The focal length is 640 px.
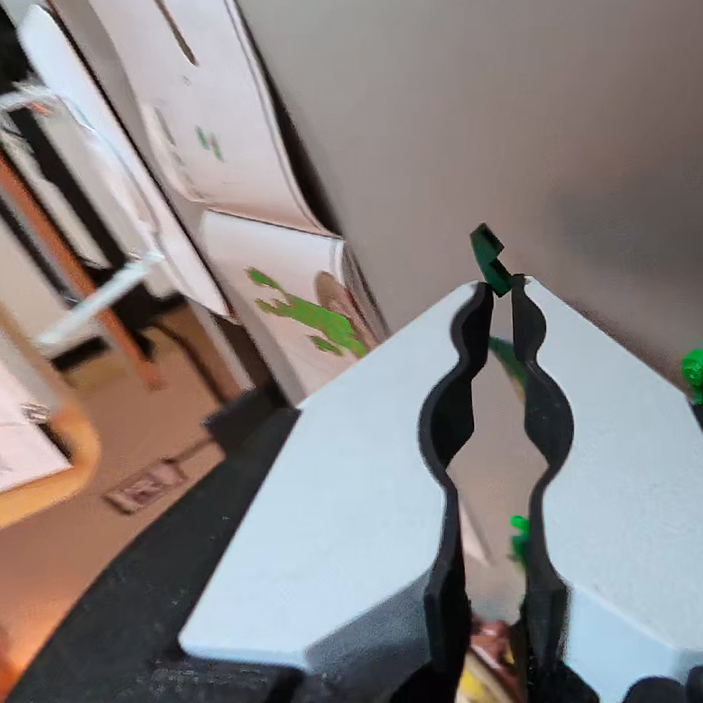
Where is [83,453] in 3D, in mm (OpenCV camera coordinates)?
(-176, 71, 508)

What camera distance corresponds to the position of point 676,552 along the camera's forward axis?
6.7 cm

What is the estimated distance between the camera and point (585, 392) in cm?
9.3

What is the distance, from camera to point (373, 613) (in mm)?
69

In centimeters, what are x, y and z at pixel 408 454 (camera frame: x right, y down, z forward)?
(0.8, 1.4, 8.8)

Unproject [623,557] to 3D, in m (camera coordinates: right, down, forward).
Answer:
(0.031, 0.023, 0.068)

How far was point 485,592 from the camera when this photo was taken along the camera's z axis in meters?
0.38

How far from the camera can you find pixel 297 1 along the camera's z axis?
188mm

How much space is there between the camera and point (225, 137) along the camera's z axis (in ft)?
0.95

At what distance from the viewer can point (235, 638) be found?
7.0cm

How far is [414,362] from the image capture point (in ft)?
0.35

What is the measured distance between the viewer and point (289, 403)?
568mm
